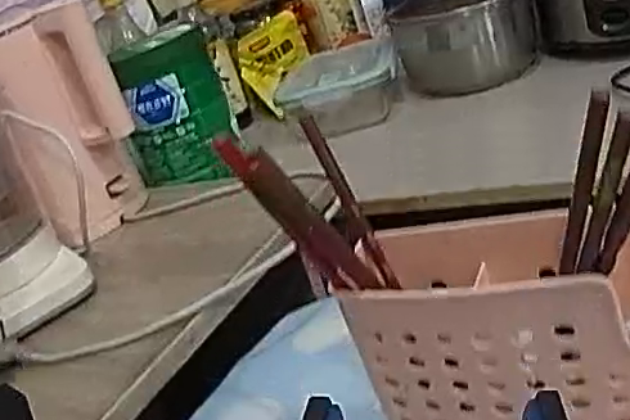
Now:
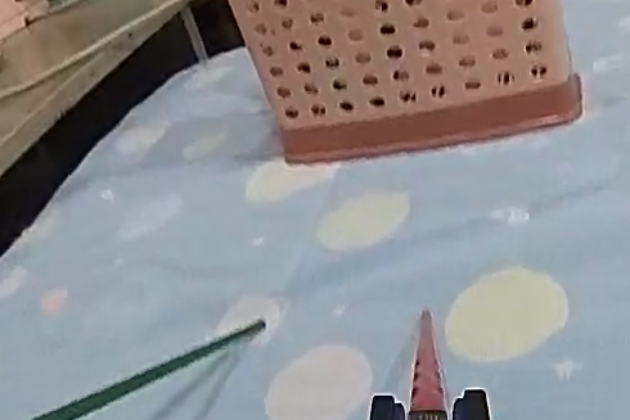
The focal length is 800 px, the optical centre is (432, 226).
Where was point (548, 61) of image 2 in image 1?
out of view
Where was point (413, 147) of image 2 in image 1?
out of view
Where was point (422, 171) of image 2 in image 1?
out of view
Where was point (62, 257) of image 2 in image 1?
out of view
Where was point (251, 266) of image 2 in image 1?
out of view
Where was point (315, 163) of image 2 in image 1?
out of view
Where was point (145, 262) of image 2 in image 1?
out of view
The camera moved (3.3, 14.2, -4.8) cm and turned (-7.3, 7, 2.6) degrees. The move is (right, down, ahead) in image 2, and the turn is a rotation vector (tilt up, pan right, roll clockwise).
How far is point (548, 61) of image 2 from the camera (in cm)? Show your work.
Match in image 1: out of view, so can't triangulate
Estimated depth ≈ 42.9 cm
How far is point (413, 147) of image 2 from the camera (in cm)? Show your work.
Match in image 1: out of view, so can't triangulate
Estimated depth ≈ 46.1 cm
